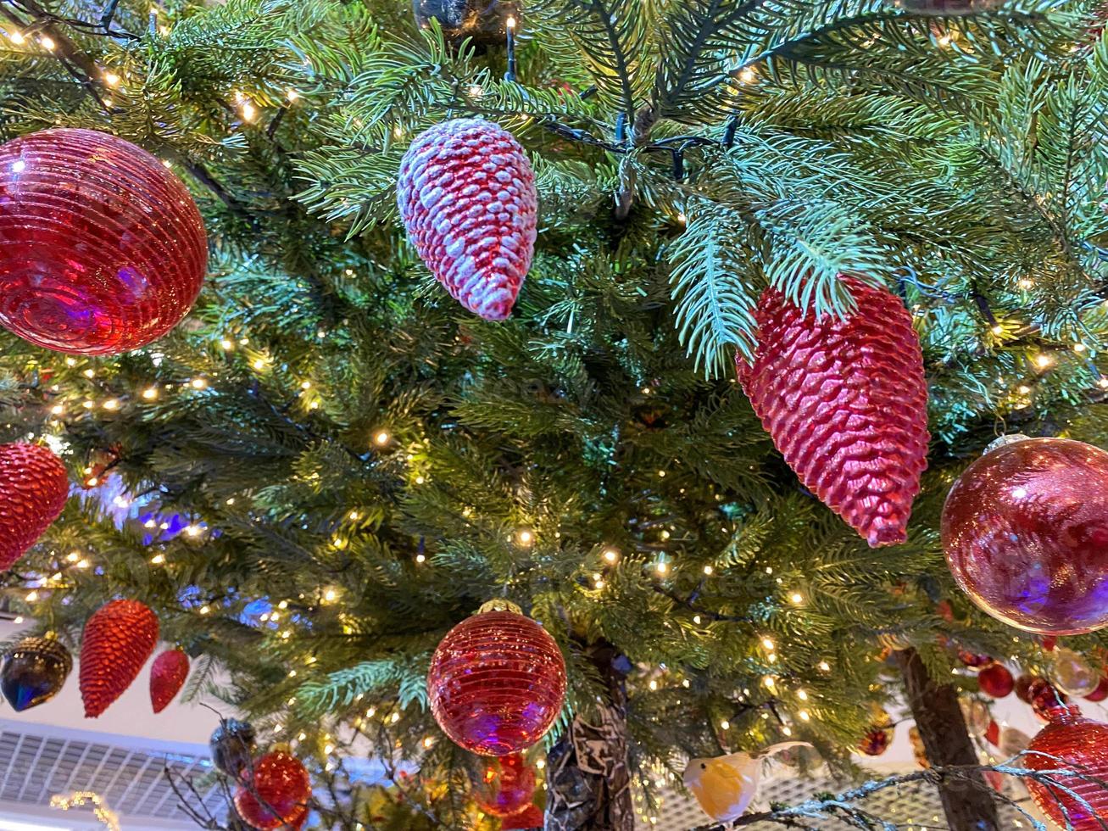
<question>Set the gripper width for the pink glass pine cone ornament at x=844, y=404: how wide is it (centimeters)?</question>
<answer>7.7</answer>
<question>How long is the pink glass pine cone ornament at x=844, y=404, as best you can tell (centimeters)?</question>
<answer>13.2</answer>
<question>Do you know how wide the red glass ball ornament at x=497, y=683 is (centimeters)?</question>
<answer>10.0</answer>
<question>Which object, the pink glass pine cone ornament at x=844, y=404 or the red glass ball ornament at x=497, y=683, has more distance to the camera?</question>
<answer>red glass ball ornament</answer>
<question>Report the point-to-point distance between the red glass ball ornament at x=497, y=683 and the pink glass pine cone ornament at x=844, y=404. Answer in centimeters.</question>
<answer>39.0</answer>
